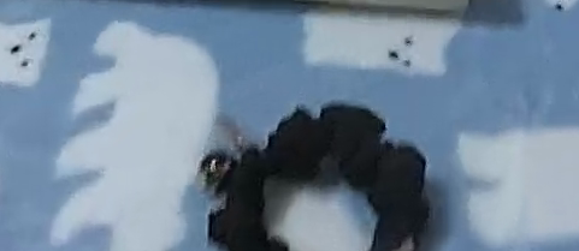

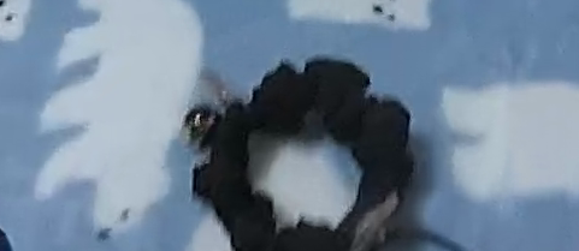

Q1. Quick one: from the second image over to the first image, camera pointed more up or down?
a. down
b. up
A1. b

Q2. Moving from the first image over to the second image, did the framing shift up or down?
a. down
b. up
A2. a

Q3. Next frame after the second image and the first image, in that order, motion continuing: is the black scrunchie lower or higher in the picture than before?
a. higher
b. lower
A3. b

